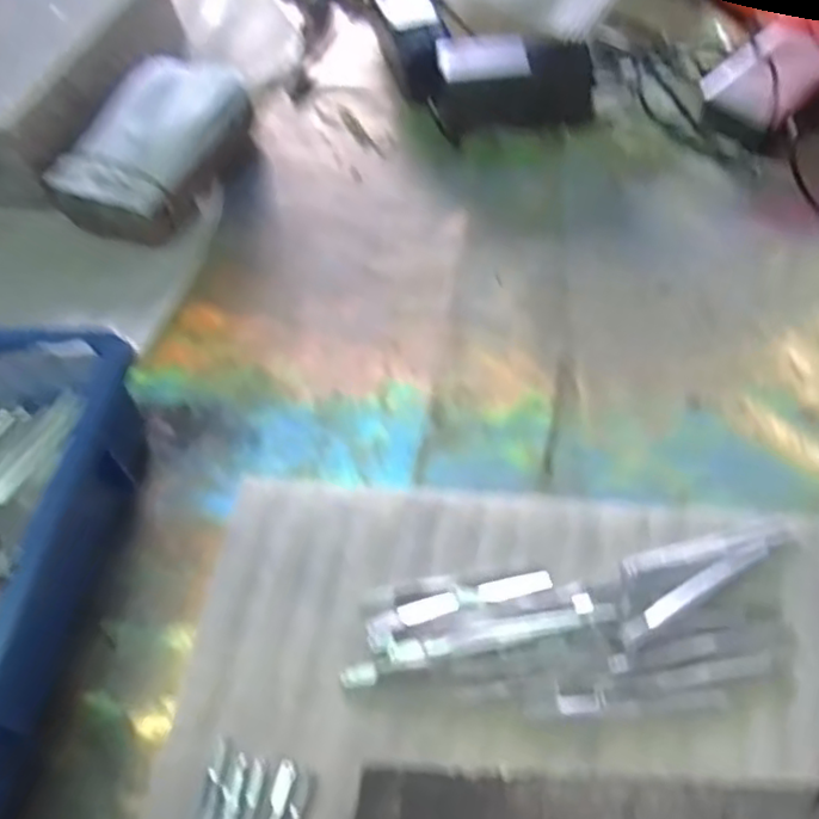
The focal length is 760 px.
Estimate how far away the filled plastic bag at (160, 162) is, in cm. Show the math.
Edges: (228, 65), (89, 232)
Physical size ≈ 17.8 cm
Size in the image = sqrt((228 - 89)^2 + (232 - 65)^2) = 217 px
Depth = focal length * physical size / size in the image = 760 * 17.8 / 217 = 62.3 cm
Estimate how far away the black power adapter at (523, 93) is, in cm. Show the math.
Edges: (433, 97), (594, 83)
Physical size ≈ 14.1 cm
Size in the image = sqrt((594 - 433)^2 + (97 - 83)^2) = 162 px
Depth = focal length * physical size / size in the image = 760 * 14.1 / 162 = 66.1 cm
